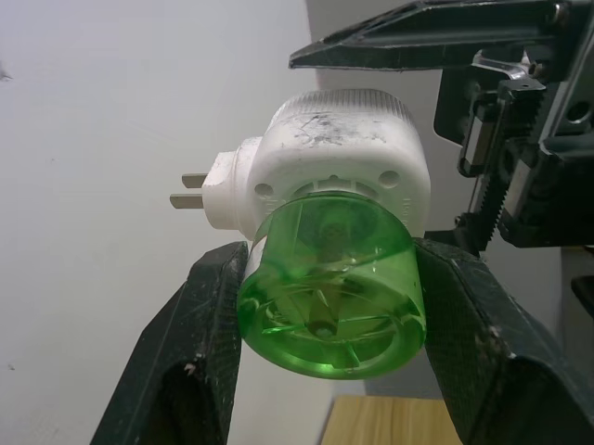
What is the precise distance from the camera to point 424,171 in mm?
90

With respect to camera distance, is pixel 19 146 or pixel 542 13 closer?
pixel 542 13

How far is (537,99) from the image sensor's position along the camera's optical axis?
9.9 centimetres

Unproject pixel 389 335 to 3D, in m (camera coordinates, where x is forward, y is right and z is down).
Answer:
(0.076, 0.019, 0.024)

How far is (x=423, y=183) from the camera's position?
0.091 m

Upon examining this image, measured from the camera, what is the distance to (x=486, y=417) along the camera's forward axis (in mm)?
62

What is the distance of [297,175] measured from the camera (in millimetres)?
91

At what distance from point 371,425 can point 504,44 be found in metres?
0.549

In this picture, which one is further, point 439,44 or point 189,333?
point 439,44

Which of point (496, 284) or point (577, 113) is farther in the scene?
point (577, 113)

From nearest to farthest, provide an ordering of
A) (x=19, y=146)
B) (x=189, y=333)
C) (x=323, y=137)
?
(x=189, y=333) < (x=323, y=137) < (x=19, y=146)

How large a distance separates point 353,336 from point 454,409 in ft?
0.077

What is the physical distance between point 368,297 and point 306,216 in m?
0.022

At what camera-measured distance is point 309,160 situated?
88mm

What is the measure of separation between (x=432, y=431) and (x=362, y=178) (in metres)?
0.521

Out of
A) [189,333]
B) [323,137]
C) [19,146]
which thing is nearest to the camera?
[189,333]

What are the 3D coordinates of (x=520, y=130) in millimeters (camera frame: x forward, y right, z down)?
(106, 65, -27)

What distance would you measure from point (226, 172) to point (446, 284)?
67 millimetres

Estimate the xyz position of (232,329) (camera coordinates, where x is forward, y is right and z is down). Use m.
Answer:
(0.075, -0.014, 0.022)

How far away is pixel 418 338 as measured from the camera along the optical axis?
74 mm

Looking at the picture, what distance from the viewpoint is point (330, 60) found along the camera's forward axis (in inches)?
4.05

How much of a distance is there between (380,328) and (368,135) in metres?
0.045

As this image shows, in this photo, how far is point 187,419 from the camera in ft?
0.201
